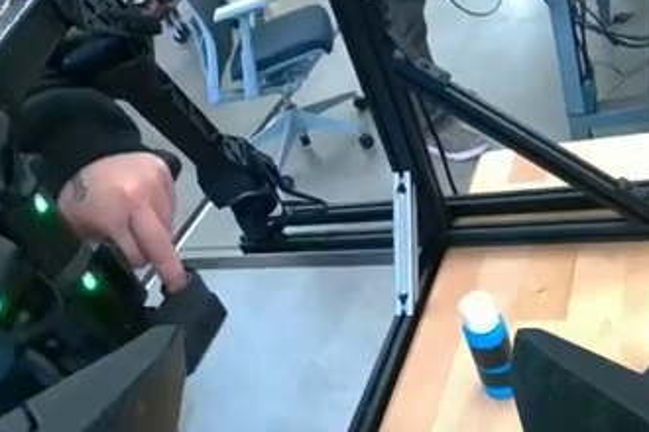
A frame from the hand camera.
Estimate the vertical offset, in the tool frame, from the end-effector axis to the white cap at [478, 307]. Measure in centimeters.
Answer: Move the gripper 16.8 cm down.
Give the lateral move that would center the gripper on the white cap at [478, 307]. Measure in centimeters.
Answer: That's 13.6 cm right.
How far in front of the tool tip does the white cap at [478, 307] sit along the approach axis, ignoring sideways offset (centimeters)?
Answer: Something like 36.4 cm.
